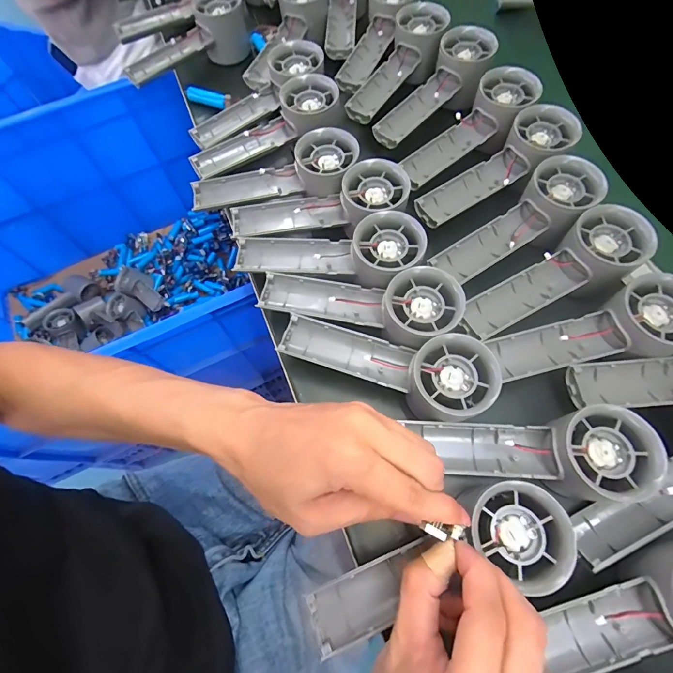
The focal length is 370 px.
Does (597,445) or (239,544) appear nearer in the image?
(597,445)

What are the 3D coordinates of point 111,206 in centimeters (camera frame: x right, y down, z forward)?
(-47.9, -27.7, 79.3)

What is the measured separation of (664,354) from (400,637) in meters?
0.261

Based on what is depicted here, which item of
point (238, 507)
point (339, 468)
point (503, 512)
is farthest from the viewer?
point (238, 507)

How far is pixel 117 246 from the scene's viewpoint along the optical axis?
0.839 metres

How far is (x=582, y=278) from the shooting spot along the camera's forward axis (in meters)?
0.299

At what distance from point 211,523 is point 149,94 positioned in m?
0.667

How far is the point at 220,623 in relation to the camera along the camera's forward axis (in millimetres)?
335

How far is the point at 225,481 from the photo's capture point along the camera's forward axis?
42.0 centimetres

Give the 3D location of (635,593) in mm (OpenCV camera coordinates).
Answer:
(176, 152, 219)

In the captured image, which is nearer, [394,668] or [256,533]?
[394,668]

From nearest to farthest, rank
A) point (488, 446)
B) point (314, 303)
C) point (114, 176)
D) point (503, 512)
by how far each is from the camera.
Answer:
point (503, 512), point (488, 446), point (314, 303), point (114, 176)

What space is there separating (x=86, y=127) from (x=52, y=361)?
546mm

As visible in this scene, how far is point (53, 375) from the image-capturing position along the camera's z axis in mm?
274

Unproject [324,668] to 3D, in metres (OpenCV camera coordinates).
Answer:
(-0.011, 0.305, 0.342)

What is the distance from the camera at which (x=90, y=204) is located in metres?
0.767

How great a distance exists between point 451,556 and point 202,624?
0.253 m

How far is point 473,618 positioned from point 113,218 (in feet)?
3.064

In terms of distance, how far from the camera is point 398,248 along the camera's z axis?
30.4cm

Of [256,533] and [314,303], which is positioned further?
[256,533]

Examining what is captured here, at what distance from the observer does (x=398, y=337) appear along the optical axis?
0.289m

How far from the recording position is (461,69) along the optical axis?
38.4 cm

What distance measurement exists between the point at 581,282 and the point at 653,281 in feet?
0.144
